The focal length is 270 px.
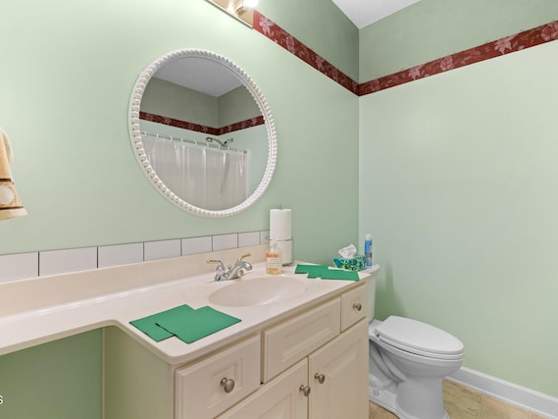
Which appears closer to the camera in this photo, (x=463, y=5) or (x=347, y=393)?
(x=347, y=393)

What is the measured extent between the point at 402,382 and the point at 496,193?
3.98 feet

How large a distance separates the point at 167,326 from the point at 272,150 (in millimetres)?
986

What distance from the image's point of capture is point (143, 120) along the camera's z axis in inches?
39.4

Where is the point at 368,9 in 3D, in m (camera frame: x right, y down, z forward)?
(0.65, -1.45, 1.94)

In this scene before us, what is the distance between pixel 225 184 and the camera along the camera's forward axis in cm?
126

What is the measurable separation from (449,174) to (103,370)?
201 centimetres

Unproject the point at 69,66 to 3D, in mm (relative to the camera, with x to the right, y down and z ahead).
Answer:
(-644, -440, 844)

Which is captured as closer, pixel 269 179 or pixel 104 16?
pixel 104 16

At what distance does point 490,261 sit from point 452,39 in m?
1.42

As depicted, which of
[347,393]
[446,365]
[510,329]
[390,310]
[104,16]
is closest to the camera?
[104,16]

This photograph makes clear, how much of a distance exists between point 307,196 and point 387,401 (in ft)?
4.16

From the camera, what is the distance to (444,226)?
1745 mm

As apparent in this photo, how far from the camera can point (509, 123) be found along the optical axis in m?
1.53

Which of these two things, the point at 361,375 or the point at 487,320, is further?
the point at 487,320

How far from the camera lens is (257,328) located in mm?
713

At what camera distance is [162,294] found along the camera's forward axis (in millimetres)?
918

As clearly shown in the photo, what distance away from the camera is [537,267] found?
1.46 metres

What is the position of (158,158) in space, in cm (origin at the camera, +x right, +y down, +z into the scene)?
(-46, -19, 104)

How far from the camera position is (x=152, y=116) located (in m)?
1.03

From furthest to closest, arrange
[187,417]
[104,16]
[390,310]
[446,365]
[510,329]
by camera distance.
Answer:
1. [390,310]
2. [510,329]
3. [446,365]
4. [104,16]
5. [187,417]

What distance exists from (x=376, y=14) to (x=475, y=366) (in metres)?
2.51

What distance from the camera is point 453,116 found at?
5.62 feet
